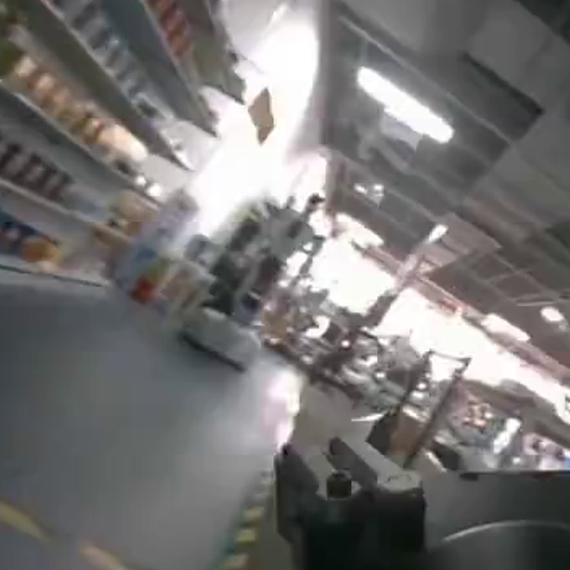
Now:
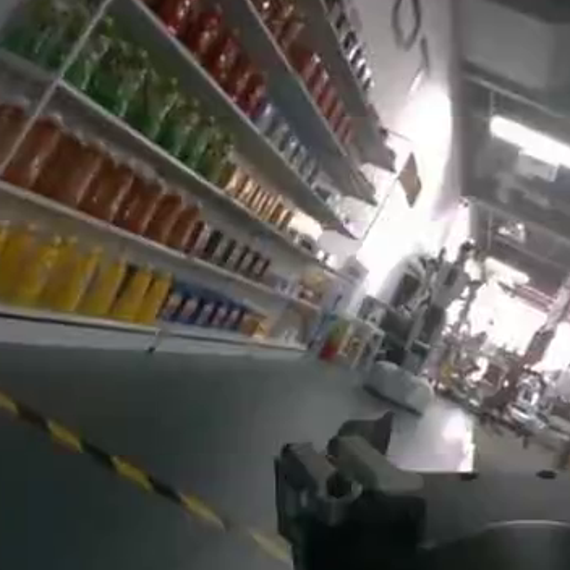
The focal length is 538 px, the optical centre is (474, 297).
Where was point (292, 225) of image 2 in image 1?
[103, 141]
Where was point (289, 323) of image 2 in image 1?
[91, 253]
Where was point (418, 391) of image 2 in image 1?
[244, 344]
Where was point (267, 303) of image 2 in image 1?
[63, 227]
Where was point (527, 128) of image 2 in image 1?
[396, 87]
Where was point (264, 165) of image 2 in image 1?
[69, 61]
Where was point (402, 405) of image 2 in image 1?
[222, 358]
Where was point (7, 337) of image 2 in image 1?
out of view
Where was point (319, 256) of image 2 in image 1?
[139, 182]
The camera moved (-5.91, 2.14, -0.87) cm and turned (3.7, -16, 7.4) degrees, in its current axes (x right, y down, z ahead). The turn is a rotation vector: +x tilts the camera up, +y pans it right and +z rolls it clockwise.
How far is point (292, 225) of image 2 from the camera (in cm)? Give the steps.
Match in image 1: (103, 141)
Lens distortion: small
Without the rotation = (103, 141) rotated by (-3.7, 16, -7.4) degrees = (284, 229)
Parallax in x = 284 − 292 = -8 px, too small to triangulate
Depth by eye ≈ 371.3 cm
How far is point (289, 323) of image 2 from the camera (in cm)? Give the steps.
Match in image 1: (91, 253)
Lens distortion: too large to triangulate
Depth by eye ≈ 435.0 cm
